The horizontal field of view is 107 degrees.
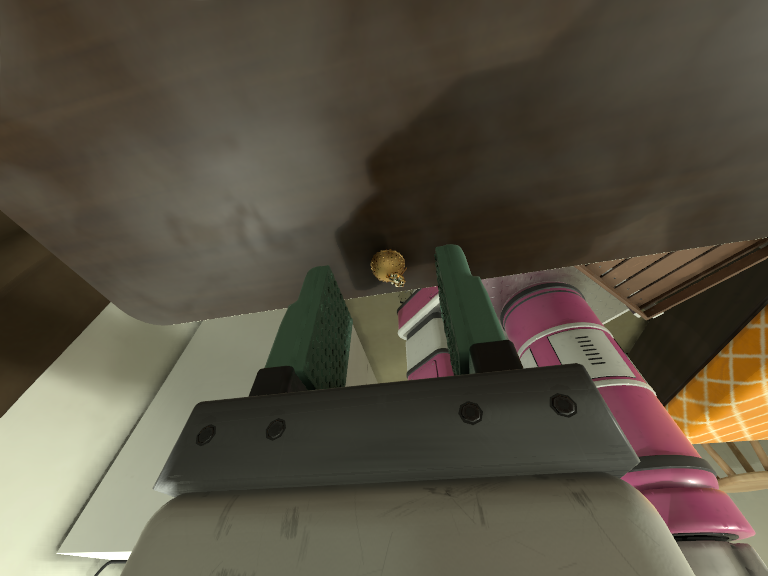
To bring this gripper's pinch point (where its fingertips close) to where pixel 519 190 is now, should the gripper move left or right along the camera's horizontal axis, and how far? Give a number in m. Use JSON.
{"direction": "right", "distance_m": 0.054}

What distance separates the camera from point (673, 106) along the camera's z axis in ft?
0.32

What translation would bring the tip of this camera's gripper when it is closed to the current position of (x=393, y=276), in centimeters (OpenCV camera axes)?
(0.2, -0.5, 0.0)

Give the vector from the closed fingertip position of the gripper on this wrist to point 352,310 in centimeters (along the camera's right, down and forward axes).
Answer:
(-14.1, 9.9, 111.3)

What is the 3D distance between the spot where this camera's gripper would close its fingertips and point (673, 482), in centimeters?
61.3

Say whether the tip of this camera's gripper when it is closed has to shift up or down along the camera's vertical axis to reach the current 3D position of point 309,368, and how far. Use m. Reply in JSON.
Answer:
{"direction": "down", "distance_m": 0.025}

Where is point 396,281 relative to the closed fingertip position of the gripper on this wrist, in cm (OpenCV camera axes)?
(0.3, -0.3, 0.0)

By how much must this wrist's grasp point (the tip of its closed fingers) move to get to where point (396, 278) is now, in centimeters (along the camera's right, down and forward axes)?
(0.3, -0.4, 0.0)

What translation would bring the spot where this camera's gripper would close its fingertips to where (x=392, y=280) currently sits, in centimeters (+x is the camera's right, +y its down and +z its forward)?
(0.2, -0.4, 0.3)

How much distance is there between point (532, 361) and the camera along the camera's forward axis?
67.5cm

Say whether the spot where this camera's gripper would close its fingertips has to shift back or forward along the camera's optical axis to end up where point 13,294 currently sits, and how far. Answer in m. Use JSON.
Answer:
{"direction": "forward", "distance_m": 0.340}

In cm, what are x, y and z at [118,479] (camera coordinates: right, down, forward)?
(-56.1, 40.4, 59.7)

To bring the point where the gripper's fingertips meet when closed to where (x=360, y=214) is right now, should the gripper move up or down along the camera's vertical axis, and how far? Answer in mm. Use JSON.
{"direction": "up", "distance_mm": 33}

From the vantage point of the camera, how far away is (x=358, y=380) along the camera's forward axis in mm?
1138

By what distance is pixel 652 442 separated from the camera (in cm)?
47.0

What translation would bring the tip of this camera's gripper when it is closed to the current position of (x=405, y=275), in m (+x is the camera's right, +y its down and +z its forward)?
(0.009, -0.007, 0.018)

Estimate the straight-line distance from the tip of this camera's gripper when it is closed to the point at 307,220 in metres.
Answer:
0.05
